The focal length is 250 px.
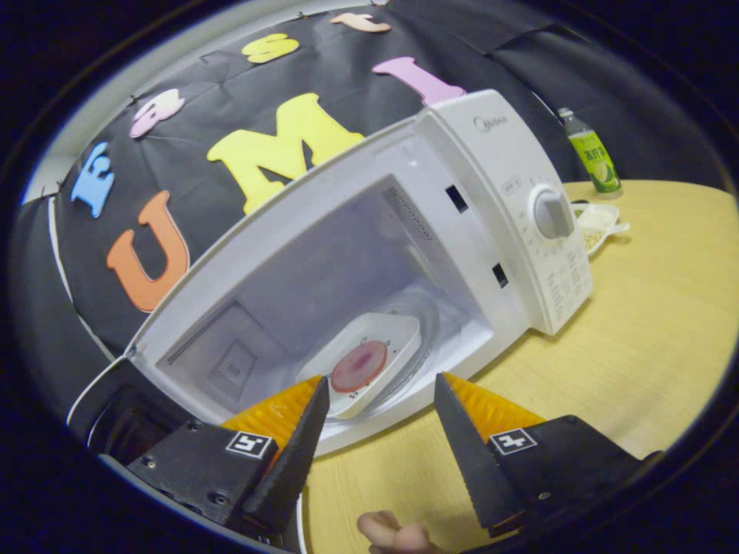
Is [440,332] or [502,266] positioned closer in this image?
[502,266]

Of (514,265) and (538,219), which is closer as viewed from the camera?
(538,219)

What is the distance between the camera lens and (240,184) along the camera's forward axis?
0.506m

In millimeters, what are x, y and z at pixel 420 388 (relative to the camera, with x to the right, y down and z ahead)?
(49, 120, 208)

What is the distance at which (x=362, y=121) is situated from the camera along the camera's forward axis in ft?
1.651

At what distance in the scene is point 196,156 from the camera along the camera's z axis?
0.461 m

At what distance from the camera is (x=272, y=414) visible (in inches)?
3.59

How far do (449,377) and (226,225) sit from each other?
596 millimetres

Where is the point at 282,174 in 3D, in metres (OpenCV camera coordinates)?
(-0.207, -0.279, 0.517)

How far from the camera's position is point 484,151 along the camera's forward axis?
0.138 metres

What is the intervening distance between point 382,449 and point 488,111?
0.363m

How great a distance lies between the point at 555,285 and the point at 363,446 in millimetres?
272

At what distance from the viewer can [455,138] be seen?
0.441 feet

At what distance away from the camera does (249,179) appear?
1.665 ft

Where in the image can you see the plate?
(363, 362)

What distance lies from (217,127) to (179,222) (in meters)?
0.316

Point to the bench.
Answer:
(654, 307)

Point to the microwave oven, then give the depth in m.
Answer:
(493,201), 0.150 m

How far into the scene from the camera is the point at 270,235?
15.0 cm

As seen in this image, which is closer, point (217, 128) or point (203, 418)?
point (203, 418)
